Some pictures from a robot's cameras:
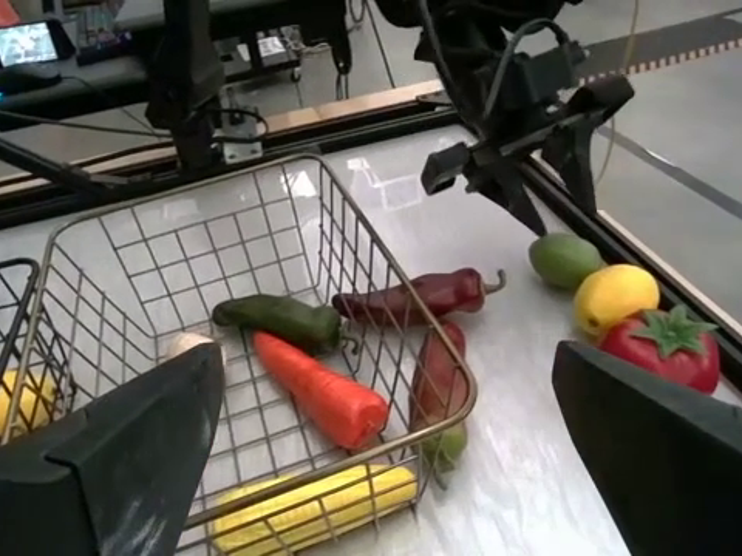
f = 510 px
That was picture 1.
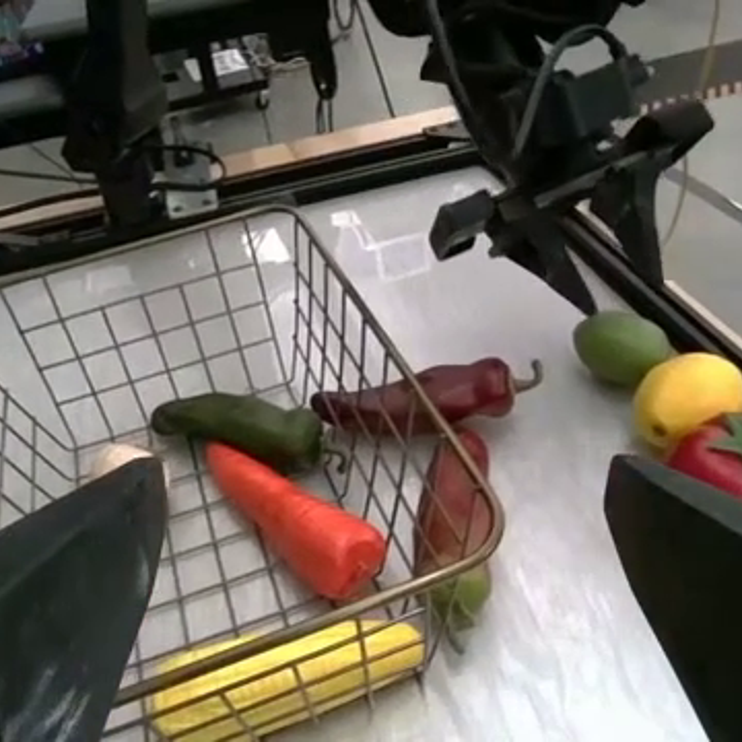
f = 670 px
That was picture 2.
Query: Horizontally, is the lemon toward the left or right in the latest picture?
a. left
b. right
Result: b. right
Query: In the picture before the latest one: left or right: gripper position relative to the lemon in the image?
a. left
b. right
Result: a. left
